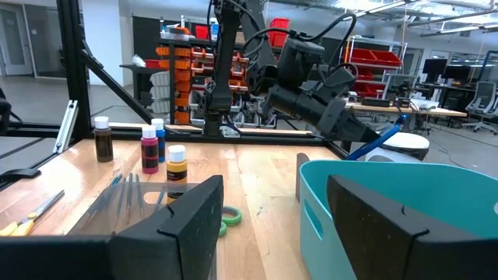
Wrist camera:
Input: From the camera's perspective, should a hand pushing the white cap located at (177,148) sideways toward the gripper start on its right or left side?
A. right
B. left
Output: B
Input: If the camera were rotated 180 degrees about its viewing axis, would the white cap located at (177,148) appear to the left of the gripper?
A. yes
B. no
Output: B
